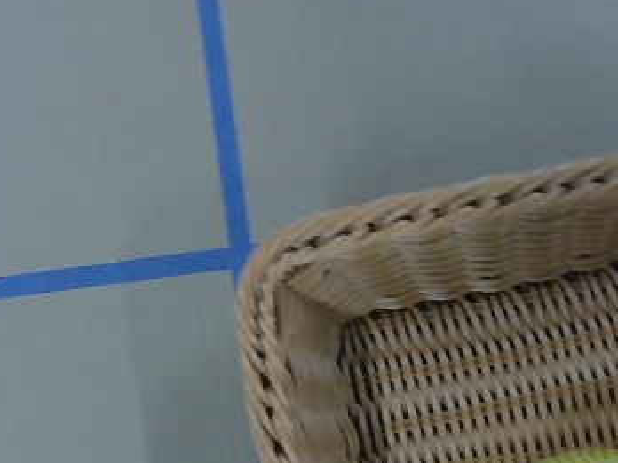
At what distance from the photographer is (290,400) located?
295 mm

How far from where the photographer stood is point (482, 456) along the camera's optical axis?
336mm

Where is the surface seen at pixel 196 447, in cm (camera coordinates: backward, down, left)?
(-34.8, 9.3, 4.9)

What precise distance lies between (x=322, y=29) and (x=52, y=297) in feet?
0.574

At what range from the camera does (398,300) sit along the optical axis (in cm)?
34.4

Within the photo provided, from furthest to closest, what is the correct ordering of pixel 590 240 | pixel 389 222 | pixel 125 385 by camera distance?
pixel 125 385, pixel 590 240, pixel 389 222

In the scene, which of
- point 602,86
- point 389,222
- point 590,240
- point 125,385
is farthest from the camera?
point 602,86

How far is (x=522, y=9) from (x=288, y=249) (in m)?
0.177

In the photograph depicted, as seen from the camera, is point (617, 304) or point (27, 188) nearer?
point (617, 304)

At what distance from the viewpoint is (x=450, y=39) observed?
39.1 centimetres

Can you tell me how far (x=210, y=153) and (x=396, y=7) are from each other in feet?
0.364

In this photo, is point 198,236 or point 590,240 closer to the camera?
point 590,240

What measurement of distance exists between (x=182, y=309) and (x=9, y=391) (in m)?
0.084

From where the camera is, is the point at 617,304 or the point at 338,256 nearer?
the point at 338,256

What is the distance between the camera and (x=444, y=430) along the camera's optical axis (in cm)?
33.8

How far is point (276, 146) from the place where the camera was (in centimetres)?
38.1

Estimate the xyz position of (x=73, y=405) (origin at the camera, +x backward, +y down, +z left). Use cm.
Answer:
(-35.4, 7.6, 10.3)

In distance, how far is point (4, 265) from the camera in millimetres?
370

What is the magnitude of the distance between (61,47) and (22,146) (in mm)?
51

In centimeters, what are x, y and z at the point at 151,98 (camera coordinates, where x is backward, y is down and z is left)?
(-38.7, -6.2, 7.3)

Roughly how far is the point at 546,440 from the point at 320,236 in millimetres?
130

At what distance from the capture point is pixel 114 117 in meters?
0.385

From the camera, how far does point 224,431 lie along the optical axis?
35.0cm
